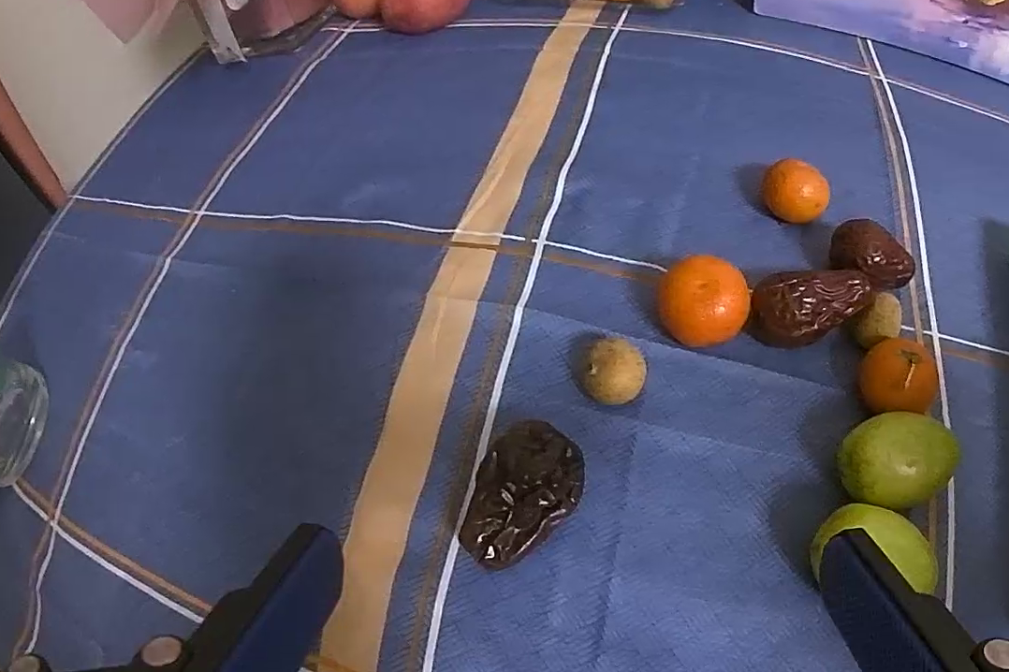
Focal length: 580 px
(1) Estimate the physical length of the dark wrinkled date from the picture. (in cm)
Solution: 5.4 cm
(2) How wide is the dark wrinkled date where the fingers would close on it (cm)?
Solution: 3.5 cm
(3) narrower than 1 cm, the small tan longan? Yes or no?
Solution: no
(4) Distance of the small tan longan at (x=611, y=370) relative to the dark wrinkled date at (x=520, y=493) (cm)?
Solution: 6.0 cm
